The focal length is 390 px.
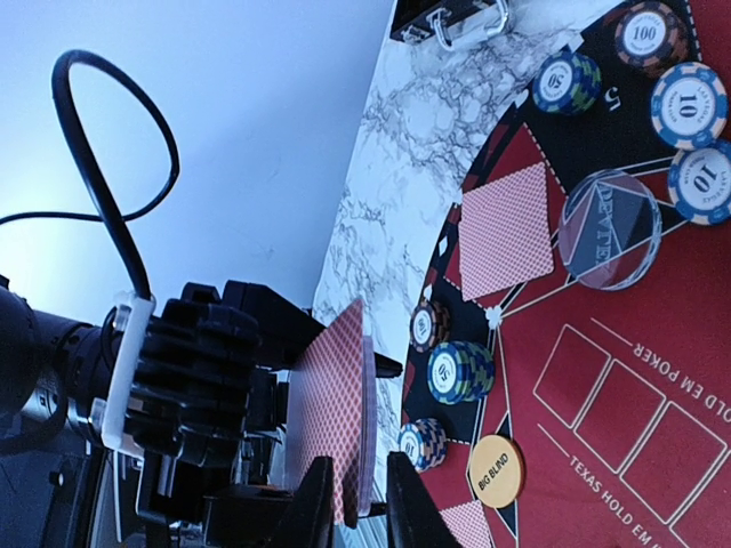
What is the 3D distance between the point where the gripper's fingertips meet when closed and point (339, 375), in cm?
3.6

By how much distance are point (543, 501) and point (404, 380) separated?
0.598 feet

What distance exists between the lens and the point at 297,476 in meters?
0.137

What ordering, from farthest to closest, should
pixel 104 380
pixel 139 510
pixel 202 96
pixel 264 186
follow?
1. pixel 264 186
2. pixel 202 96
3. pixel 104 380
4. pixel 139 510

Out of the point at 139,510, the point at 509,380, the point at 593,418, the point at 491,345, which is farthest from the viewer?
the point at 491,345

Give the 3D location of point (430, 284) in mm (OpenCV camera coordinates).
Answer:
(63, 12, 331)

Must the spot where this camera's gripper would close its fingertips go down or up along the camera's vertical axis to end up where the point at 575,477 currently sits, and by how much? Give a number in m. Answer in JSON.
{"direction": "down", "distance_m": 0.056}

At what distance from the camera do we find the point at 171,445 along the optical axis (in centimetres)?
6.9

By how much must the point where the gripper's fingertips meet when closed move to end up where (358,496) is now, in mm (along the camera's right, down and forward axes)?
(-1, 9, 1)

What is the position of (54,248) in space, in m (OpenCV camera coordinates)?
(-0.539, -0.041, 0.561)

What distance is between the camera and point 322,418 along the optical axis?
0.129 m

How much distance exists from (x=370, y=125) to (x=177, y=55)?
0.316 m

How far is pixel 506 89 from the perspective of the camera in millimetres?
262

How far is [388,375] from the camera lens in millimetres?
182

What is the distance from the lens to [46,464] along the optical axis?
3004mm

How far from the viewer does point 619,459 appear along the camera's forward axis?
143 mm

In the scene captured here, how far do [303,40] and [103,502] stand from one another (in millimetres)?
5489

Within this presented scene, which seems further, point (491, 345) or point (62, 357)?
point (491, 345)

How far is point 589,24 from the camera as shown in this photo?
0.595ft

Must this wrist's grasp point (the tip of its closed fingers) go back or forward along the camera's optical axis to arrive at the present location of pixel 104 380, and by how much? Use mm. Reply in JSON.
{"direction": "forward", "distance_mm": 43}

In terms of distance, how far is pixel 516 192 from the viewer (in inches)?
9.52

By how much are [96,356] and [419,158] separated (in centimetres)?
33.2

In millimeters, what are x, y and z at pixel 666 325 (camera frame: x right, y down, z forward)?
(137, 24, 136)

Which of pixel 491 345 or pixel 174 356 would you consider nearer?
pixel 174 356

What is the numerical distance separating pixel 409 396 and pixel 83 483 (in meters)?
5.322

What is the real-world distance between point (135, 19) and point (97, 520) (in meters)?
5.376

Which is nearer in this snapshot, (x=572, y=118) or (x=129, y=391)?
(x=129, y=391)
